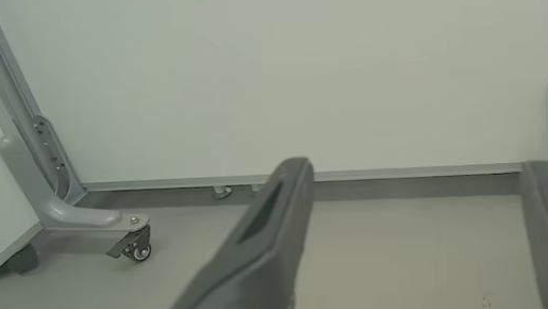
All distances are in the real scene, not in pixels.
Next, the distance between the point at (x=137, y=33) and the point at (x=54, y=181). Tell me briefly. Estimated: 0.360 m.
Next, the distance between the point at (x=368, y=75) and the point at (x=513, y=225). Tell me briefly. Estimated: 0.345 m.
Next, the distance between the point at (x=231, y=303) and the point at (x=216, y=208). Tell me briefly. Estimated: 1.038 m.
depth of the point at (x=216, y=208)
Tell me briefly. Its depth is about 1.109 m.
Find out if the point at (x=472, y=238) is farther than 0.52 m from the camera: yep
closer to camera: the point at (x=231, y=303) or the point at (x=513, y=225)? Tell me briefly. The point at (x=231, y=303) is the nearer one.
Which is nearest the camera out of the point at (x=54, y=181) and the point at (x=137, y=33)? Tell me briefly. It looks like the point at (x=137, y=33) is nearer.
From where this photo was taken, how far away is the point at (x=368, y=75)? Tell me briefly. The depth is 0.841 m.
